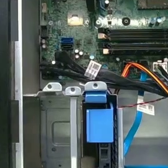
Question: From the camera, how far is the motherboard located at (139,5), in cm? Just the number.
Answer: 32.5

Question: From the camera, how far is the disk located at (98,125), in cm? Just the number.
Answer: 18.3

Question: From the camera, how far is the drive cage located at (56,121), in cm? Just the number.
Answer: 34.2

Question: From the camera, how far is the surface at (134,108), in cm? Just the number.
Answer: 33.7

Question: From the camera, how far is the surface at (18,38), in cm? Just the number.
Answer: 17.9

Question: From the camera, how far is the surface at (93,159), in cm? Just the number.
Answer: 18.8

